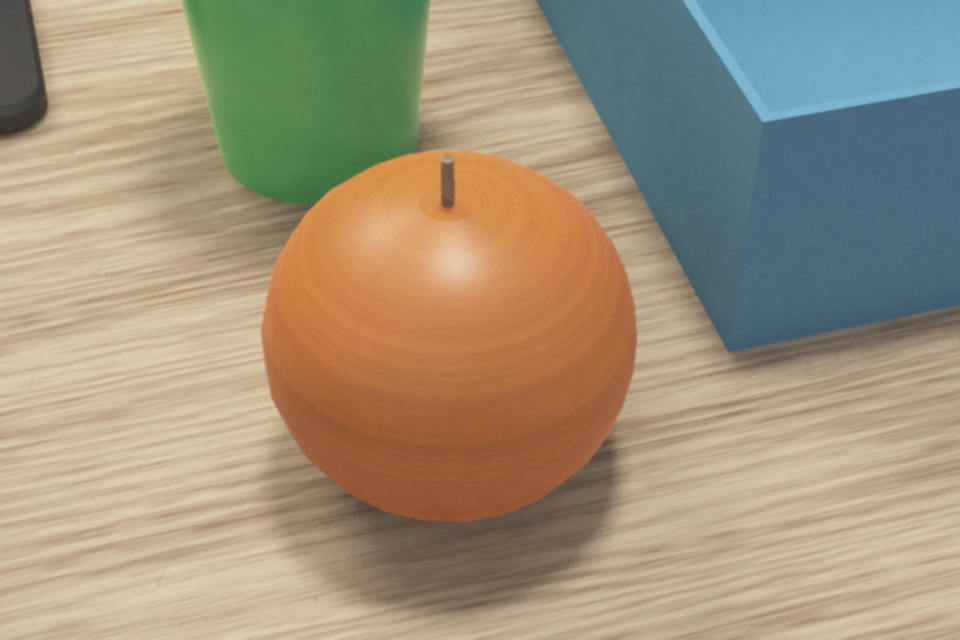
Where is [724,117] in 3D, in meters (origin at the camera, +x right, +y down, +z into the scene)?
(0.050, -0.041, 0.341)

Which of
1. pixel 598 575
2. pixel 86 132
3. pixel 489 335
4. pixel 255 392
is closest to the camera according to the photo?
pixel 489 335

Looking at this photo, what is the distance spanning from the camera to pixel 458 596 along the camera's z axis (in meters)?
0.318

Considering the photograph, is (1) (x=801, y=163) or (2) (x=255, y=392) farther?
(2) (x=255, y=392)

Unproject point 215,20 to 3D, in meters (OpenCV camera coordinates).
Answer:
(-0.057, -0.065, 0.365)

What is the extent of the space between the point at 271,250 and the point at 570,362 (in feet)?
0.382

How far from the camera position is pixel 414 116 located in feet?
1.319

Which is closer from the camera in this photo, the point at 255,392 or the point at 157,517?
the point at 157,517

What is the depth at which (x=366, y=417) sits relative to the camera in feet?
0.959

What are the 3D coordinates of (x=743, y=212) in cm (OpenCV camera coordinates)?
(5.3, -2.2, 34.1)

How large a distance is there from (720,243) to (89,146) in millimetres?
162

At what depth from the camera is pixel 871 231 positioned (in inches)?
13.83

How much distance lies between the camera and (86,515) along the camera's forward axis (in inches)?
13.08

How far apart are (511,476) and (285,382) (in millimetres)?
44

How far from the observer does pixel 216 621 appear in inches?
12.37

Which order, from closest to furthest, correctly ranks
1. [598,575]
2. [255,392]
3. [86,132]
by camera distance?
[598,575]
[255,392]
[86,132]

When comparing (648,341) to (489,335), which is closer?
(489,335)

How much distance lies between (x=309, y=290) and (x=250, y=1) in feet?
0.284

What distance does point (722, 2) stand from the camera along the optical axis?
0.458m

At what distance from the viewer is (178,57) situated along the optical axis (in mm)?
444

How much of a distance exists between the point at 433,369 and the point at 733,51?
0.618ft

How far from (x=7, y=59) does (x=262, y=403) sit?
0.135 meters

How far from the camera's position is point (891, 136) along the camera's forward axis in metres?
0.334
